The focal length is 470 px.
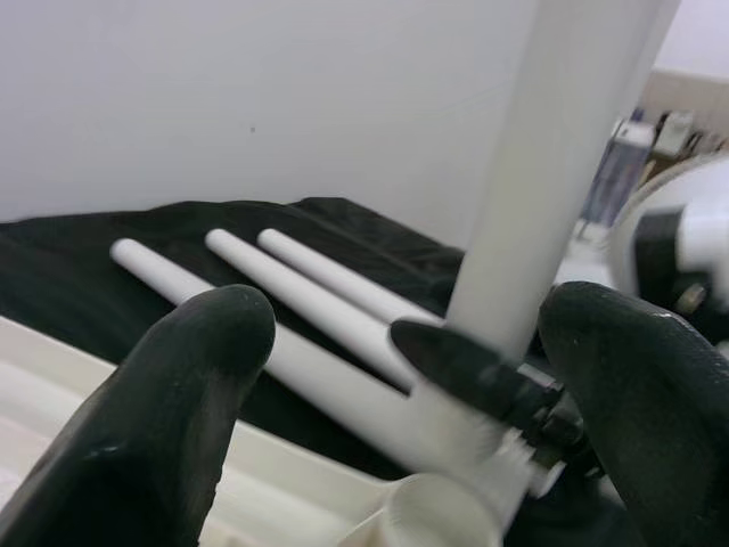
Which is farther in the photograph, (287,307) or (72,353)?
(287,307)

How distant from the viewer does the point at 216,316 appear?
0.262 feet

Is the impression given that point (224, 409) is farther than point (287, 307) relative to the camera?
No

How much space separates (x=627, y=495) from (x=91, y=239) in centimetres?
56.7

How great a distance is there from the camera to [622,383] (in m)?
0.075

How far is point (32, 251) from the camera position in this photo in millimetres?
467

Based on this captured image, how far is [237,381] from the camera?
8.3cm

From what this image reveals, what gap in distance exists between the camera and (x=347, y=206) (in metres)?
0.820

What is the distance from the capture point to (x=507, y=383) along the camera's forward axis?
0.587 ft

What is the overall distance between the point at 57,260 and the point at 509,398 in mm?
471

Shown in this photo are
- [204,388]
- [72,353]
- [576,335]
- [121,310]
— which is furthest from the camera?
[121,310]

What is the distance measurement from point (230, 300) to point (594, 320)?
6.8 cm

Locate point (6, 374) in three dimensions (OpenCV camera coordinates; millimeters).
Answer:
(-228, 66, 287)

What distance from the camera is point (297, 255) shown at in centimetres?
52.6

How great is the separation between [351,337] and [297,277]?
0.112 m

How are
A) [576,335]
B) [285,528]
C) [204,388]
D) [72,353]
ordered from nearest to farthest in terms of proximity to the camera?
1. [204,388]
2. [576,335]
3. [285,528]
4. [72,353]

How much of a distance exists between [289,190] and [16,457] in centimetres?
61.2

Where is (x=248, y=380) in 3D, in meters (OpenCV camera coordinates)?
(-0.024, 0.021, 0.089)

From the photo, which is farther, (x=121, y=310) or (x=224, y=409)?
(x=121, y=310)

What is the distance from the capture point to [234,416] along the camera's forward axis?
0.084 metres

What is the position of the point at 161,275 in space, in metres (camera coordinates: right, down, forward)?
(-0.203, 0.006, 0.445)

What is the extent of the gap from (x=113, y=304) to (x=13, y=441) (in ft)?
0.638

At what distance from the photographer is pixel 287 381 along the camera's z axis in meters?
0.332
